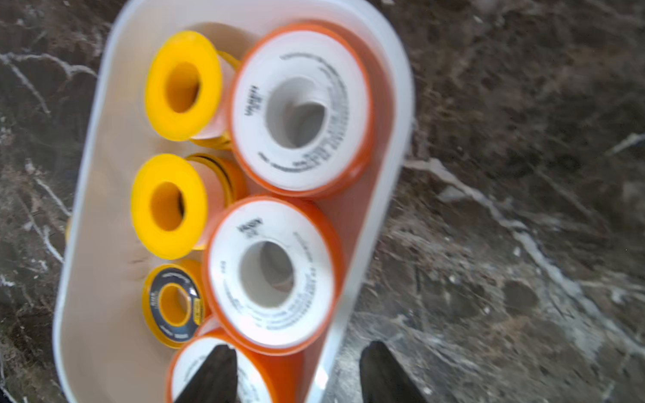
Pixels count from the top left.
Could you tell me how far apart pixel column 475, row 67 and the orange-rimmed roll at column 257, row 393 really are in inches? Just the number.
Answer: 7.7
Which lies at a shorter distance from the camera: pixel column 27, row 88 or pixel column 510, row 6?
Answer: pixel column 510, row 6
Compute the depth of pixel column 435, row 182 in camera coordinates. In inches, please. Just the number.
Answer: 6.7
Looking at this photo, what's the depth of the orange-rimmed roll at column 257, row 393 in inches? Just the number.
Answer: 5.7
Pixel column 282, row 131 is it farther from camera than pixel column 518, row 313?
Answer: No
